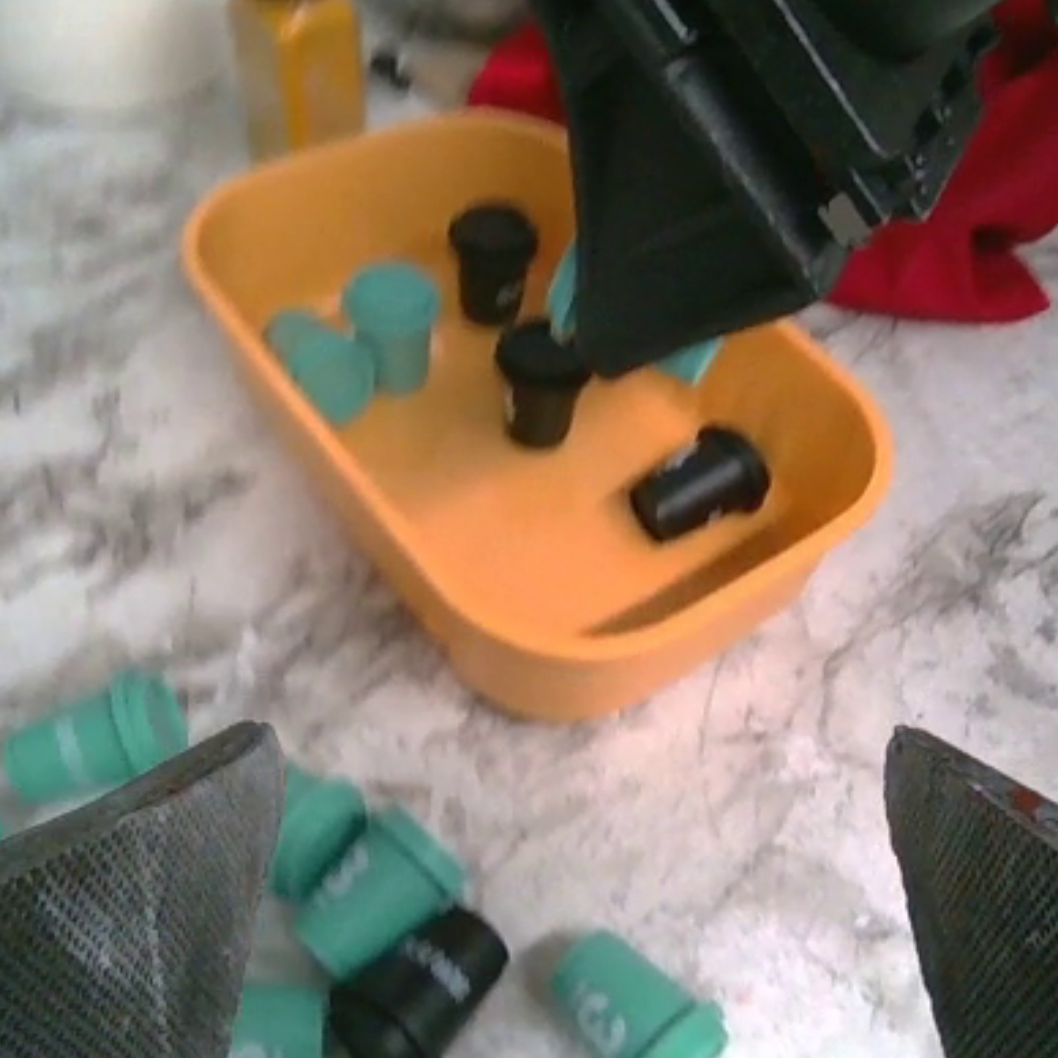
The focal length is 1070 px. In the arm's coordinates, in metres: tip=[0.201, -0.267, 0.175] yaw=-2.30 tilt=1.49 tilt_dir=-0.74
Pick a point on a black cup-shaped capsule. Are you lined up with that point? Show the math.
Black cup-shaped capsule: at (413, 999)
Going straight down, the gripper lands at: (498, 1049)
Error right in the image ≈ -0.022 m
Error up in the image ≈ 0.004 m
Image right, in the arm's axes = (cos(yaw), sin(yaw)) = (cos(-2.30), sin(-2.30)) = (-0.666, -0.746)
Image up, in the arm's axes = (-sin(yaw), cos(yaw)) = (0.746, -0.666)
Move = error right × image right + error up × image up = -0.022 × (-0.666, -0.746) + 0.004 × (0.746, -0.666) = (0.018, 0.014) m
Goal = tip + move = (0.201, -0.267) + (0.018, 0.014) = (0.219, -0.253) m
Distance to move = √(0.018² + 0.014²) = 0.023 m
Lined up (within 0.02 m)? 0.023 ≥ 0.02, so no
